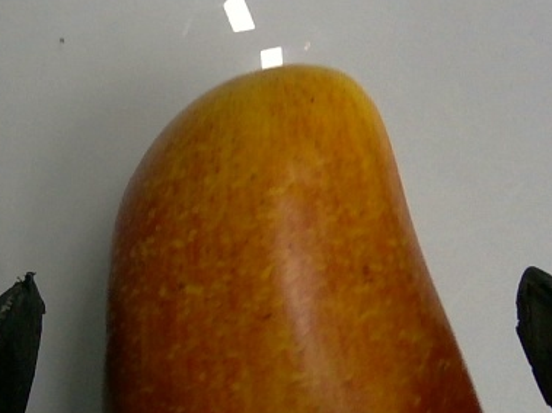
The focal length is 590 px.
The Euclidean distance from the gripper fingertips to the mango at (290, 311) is 2.2 cm.
